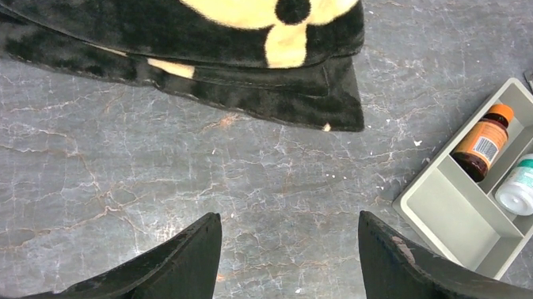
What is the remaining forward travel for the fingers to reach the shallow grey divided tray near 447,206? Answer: 15.4cm
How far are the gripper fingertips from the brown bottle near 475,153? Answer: 31.6cm
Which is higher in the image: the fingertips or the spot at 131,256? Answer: the fingertips
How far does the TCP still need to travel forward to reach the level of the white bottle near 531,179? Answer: 16.2cm
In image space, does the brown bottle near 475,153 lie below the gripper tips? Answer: no
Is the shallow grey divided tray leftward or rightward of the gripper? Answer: right
